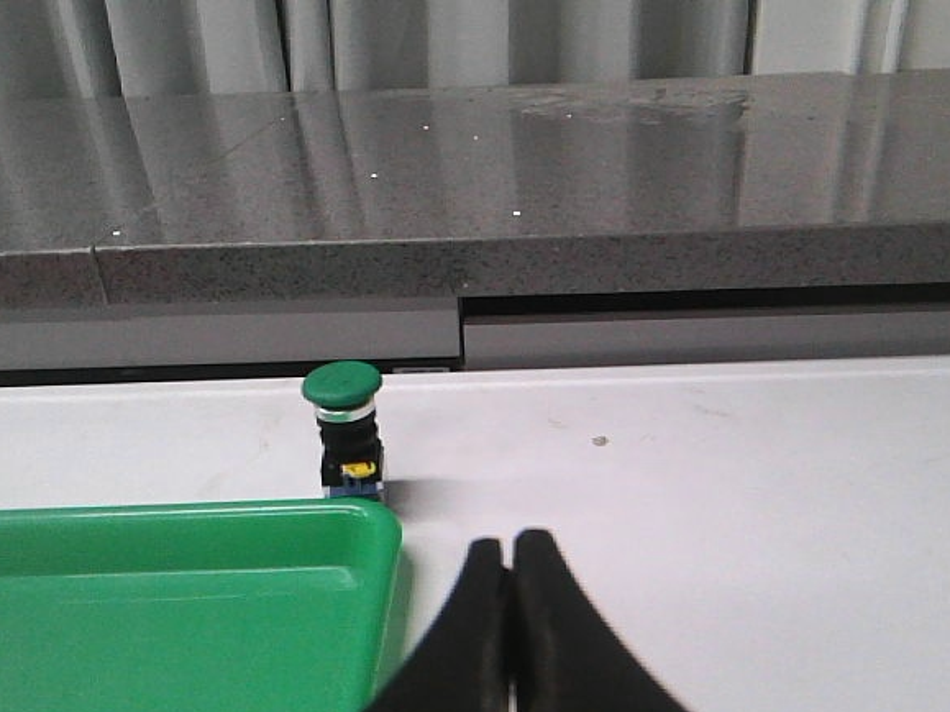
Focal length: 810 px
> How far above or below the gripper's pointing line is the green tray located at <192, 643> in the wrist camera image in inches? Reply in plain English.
Approximately 6.3 inches down.
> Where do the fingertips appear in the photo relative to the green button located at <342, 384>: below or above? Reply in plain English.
The fingertips appear below the green button located at <342, 384> in the photo.
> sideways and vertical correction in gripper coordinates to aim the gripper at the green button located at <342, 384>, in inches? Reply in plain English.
The gripper should go 3.2 inches to the left and 2.7 inches down.
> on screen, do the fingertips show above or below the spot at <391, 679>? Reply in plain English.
The fingertips appear above the spot at <391, 679> in the 2D image.
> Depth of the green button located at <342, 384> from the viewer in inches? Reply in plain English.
It's 15.2 inches away.
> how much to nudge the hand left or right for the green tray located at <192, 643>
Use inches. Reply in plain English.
5.4 inches to the left or so.
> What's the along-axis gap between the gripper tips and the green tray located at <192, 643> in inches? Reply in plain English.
Looks like 7.4 inches.
